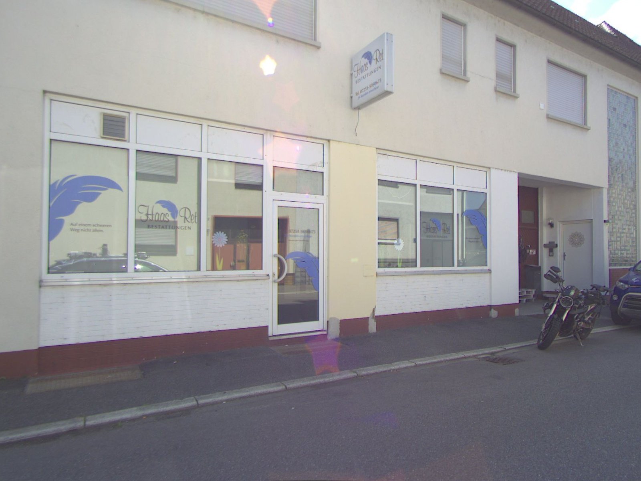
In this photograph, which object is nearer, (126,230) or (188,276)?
(126,230)

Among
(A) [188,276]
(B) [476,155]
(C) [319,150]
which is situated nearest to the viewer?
(A) [188,276]

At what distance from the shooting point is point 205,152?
230 inches

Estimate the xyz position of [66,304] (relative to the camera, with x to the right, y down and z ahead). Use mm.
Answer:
(-3177, 764, 4904)

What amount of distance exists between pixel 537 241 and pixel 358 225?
28.5 feet

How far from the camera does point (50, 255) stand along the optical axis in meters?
4.87

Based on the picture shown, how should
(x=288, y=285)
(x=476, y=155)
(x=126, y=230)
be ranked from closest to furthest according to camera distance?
(x=126, y=230) → (x=476, y=155) → (x=288, y=285)

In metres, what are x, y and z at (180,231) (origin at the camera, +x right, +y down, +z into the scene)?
(-2.02, -0.12, 5.69)

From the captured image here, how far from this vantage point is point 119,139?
205 inches

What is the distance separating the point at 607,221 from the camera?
1188cm

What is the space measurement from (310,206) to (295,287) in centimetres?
546

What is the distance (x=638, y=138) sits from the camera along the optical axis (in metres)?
12.9

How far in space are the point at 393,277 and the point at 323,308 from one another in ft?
5.41

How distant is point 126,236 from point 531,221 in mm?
12228

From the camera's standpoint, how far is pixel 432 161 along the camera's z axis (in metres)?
8.19

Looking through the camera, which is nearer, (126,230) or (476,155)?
(126,230)

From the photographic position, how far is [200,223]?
5.76 metres

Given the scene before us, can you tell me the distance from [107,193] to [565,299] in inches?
278

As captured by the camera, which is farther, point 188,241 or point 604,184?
point 604,184

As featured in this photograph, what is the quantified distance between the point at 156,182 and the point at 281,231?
7.09m

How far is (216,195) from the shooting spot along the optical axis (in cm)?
1233

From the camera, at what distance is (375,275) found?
735cm

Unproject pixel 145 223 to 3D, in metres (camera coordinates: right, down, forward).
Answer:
(-2.42, -0.23, 5.43)
